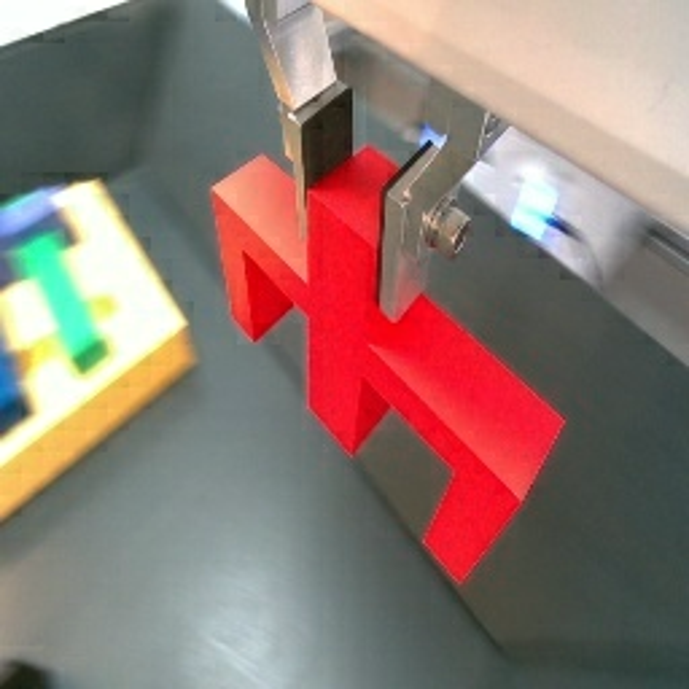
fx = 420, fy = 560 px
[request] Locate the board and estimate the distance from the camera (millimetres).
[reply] 109,405, 396 millimetres
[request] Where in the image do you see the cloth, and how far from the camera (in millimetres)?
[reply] not in the image
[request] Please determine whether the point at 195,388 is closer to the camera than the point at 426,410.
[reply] no
